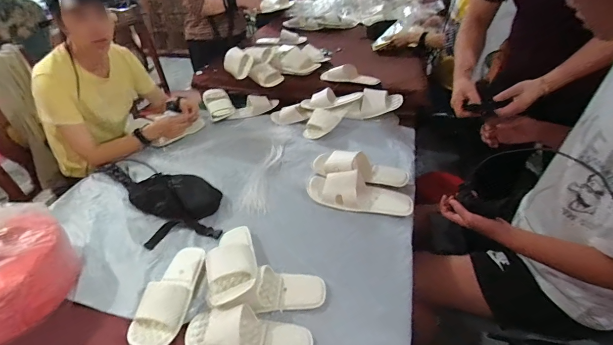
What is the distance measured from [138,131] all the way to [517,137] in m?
1.082

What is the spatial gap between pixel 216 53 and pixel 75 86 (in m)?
0.713

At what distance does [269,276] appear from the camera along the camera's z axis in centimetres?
68.2

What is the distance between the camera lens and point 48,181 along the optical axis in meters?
1.245

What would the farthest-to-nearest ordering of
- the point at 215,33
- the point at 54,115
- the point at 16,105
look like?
1. the point at 215,33
2. the point at 16,105
3. the point at 54,115

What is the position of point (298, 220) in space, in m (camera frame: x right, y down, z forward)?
(-0.019, 0.117, 0.801)

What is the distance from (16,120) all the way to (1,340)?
2.923ft

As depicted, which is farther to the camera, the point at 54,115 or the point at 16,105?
the point at 16,105

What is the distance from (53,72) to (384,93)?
3.347ft

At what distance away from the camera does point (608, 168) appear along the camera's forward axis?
60.2 cm

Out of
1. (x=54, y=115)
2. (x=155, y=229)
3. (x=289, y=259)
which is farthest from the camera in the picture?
(x=54, y=115)

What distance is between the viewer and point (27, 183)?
1186 mm

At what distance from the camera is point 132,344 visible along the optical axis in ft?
1.905

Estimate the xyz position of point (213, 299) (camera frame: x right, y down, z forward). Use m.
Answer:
(-0.177, 0.242, 0.621)

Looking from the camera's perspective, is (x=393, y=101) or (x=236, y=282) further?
(x=393, y=101)

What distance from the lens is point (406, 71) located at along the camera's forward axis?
4.125ft

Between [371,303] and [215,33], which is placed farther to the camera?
[215,33]

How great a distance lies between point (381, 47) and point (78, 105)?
115.8 cm

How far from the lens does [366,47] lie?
150.7cm

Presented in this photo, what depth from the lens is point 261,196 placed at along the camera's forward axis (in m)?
0.885

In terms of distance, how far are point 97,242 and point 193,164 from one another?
33.4 cm

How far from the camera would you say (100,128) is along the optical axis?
1.123 m

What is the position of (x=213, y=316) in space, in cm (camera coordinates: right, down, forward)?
(-17.4, 26.8, 60.8)
